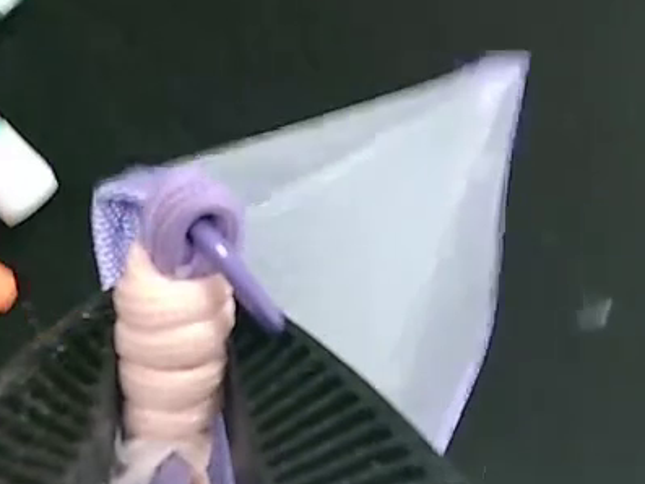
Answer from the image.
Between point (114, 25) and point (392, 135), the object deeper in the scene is point (392, 135).
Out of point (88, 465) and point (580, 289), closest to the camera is point (88, 465).
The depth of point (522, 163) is 0.355 meters.
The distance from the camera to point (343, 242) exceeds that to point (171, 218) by 0.188 meters.
